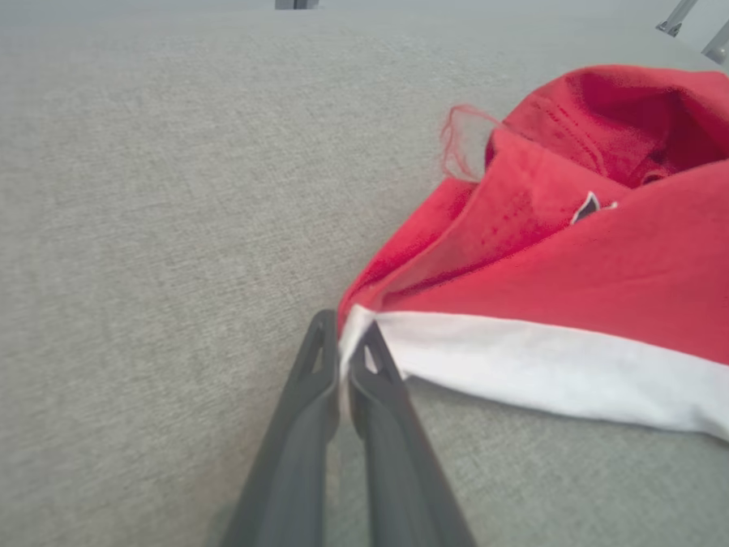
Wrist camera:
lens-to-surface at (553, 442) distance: 12.2 cm
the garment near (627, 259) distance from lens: 12.6 cm
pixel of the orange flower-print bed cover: not in this picture
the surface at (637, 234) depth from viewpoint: 12.5 cm
